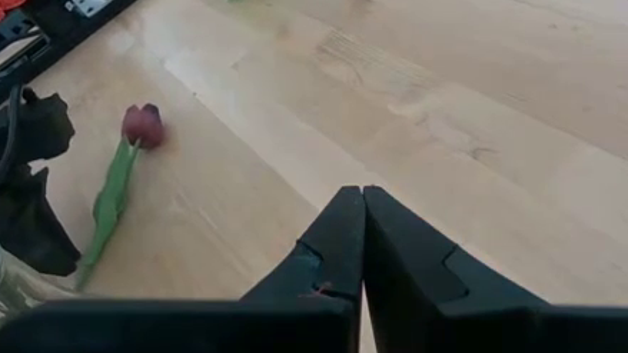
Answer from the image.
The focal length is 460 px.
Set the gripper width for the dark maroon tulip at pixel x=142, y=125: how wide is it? 3.7 cm
